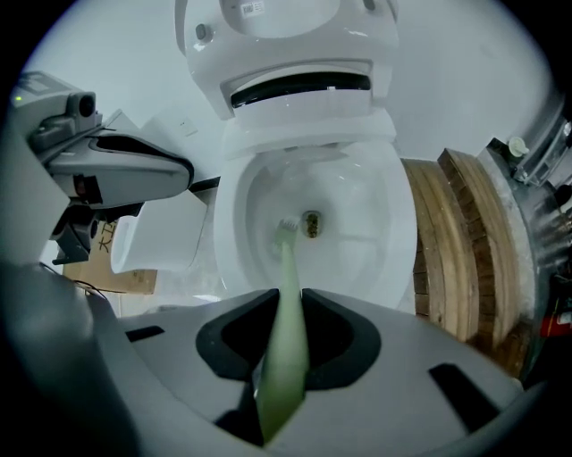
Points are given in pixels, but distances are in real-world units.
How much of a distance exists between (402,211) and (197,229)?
0.925 meters

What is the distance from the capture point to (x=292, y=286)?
11.0 cm

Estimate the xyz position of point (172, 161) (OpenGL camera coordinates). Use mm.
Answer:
(-83, 45, -73)

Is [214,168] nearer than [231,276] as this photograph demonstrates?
No

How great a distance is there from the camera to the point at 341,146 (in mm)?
290

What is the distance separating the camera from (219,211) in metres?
0.253

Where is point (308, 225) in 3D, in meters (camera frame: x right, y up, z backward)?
(0.071, -0.002, -0.483)

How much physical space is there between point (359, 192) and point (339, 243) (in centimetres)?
14.4

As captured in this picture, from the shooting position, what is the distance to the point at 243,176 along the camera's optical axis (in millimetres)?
285

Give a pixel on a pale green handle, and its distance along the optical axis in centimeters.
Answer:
[289,276], 12.0 centimeters

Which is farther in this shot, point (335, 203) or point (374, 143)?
point (335, 203)

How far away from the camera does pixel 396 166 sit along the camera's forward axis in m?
0.215

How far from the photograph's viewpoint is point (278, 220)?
409 millimetres

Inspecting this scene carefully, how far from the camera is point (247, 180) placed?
0.297m

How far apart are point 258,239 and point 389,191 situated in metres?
0.305

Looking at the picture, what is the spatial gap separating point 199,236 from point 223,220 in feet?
2.195

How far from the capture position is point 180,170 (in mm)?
78

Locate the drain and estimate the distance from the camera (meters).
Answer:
[311, 223], 0.489 meters

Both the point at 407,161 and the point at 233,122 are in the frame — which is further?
the point at 407,161
